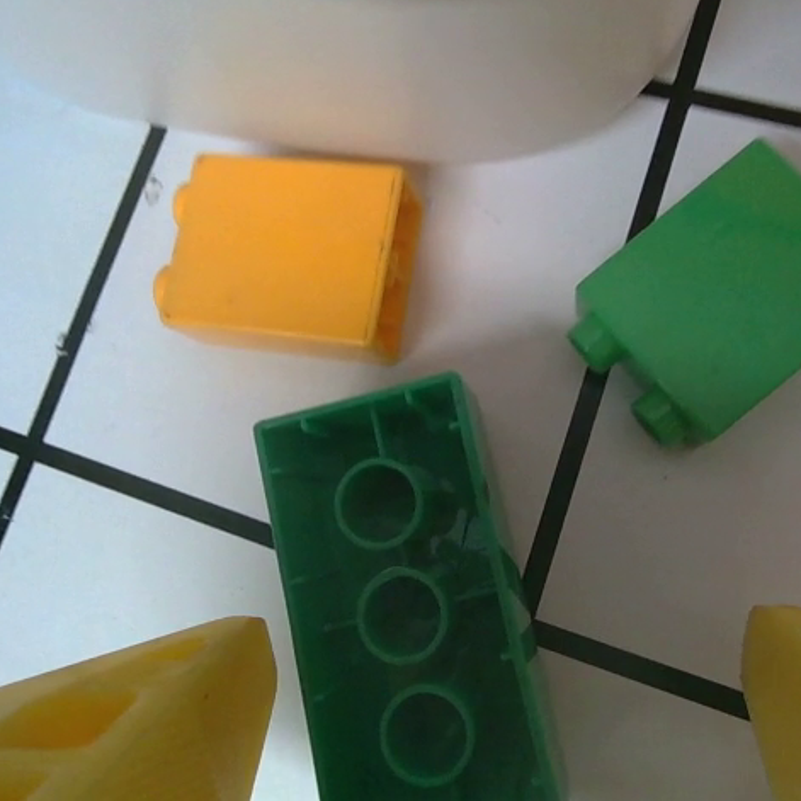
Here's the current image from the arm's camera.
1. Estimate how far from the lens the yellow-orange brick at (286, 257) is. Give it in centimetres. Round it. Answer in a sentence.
Relative to the camera, the yellow-orange brick at (286, 257) sits at a depth of 11 centimetres.
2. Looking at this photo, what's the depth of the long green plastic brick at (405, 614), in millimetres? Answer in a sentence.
The long green plastic brick at (405, 614) sits 102 millimetres from the camera.
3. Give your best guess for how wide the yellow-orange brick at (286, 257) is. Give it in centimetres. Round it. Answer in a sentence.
Edge to edge, the yellow-orange brick at (286, 257) spans 4 centimetres.
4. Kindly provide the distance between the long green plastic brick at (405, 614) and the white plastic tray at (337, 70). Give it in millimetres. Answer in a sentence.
From the long green plastic brick at (405, 614) to the white plastic tray at (337, 70) it is 78 millimetres.
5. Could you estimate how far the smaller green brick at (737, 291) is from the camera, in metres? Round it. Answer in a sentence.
The camera is separated from the smaller green brick at (737, 291) by 0.10 metres.
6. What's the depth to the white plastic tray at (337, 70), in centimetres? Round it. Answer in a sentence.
The camera is separated from the white plastic tray at (337, 70) by 9 centimetres.
